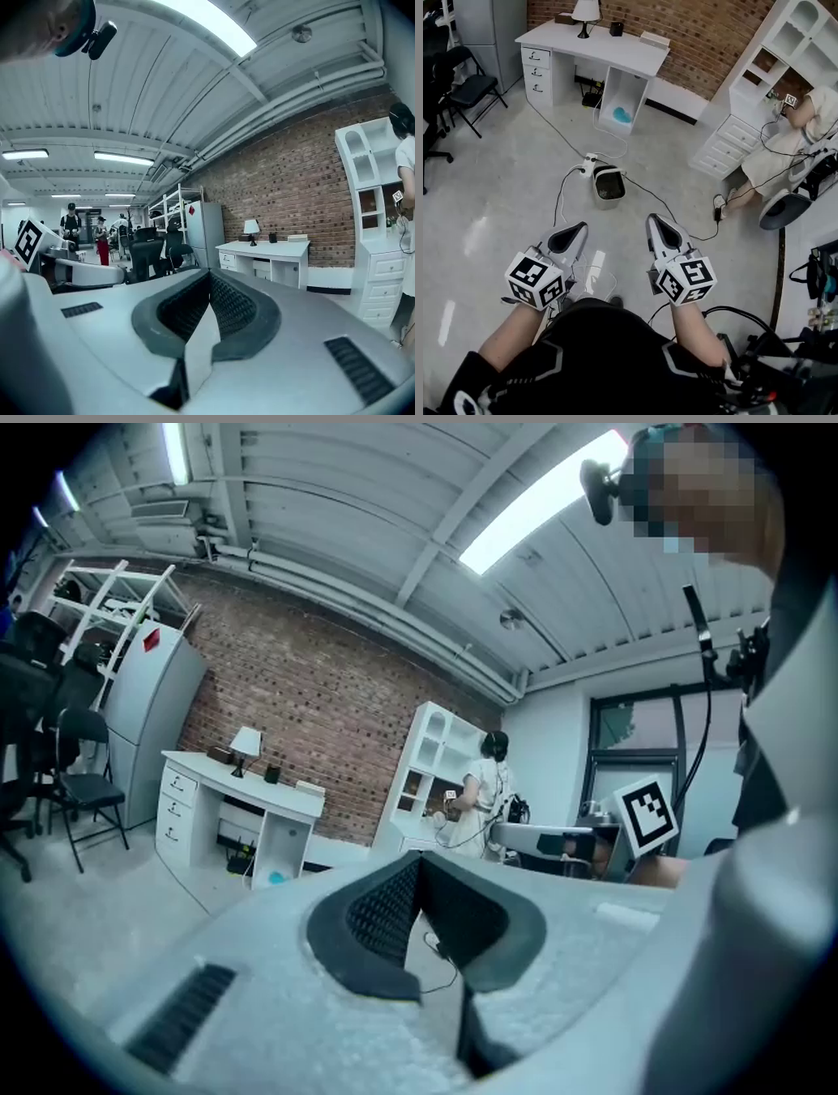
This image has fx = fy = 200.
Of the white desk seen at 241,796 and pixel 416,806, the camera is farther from pixel 416,806.
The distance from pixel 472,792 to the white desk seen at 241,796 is 1.50 meters.
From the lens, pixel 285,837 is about 1.42 meters away.
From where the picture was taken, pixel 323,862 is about 1.63 meters away.
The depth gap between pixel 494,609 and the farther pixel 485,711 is 0.96 meters.
